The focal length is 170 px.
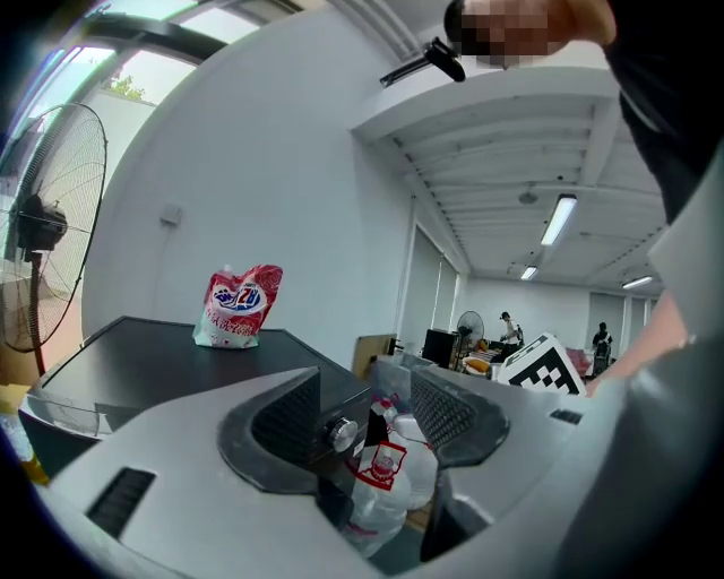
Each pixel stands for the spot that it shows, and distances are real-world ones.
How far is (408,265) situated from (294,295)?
1.430 m

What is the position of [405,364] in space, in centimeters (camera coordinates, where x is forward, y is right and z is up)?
(179.4, 44.3, -85.7)

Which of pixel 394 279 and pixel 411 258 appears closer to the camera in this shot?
pixel 394 279

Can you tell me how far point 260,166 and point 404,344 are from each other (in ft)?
8.645

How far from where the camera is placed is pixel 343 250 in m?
1.238

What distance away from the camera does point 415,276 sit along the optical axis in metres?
2.581

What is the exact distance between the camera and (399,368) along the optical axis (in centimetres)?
138.1

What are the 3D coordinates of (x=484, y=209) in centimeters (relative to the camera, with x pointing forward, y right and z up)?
(215.8, 180.6, 120.3)

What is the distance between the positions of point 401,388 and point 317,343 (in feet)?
2.621

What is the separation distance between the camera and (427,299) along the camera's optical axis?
120.37 inches

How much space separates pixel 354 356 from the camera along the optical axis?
4.706 ft

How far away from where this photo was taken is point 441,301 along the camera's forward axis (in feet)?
12.514

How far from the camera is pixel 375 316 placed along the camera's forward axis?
1618mm

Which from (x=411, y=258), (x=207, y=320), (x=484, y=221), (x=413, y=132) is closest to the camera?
(x=207, y=320)

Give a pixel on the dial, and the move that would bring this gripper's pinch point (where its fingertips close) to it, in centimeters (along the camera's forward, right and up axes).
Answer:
(343,432), offset (12.7, -4.6, -19.1)

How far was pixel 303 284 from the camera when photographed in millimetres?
1021

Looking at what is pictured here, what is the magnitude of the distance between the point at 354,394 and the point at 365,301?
119.2cm

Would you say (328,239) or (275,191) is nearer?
(275,191)
